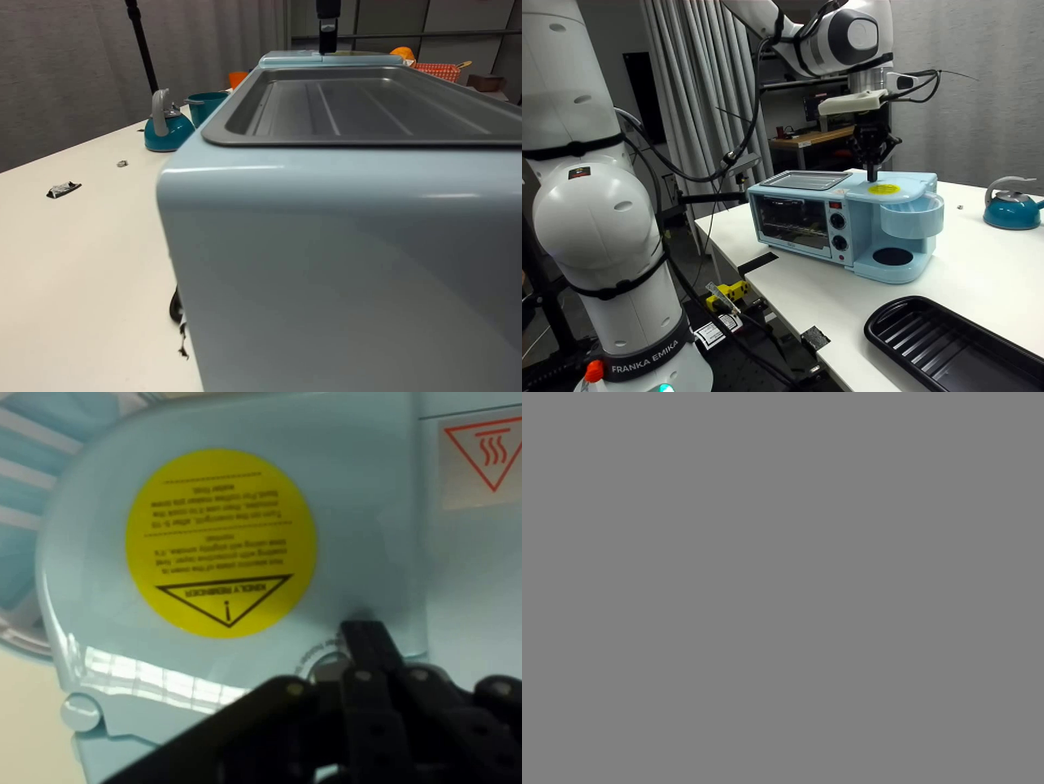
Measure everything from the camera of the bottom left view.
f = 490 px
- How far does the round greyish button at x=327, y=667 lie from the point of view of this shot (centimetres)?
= 17.4
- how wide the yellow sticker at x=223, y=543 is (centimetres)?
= 6.4
